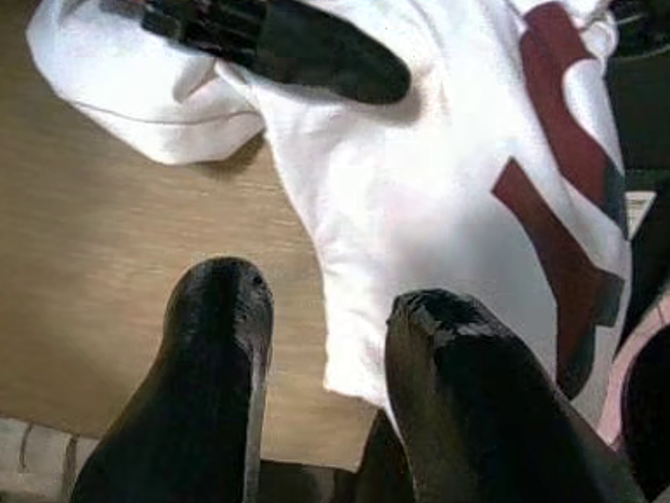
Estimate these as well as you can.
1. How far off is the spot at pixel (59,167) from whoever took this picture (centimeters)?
approx. 32.1 centimeters
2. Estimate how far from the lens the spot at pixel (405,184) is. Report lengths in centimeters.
approx. 28.4 centimeters
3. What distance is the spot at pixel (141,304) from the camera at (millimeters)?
approx. 373 millimeters
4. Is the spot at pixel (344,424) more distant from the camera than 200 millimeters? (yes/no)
yes
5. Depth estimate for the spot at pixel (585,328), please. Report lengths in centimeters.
approx. 29.9 centimeters
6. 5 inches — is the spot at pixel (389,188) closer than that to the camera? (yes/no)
no
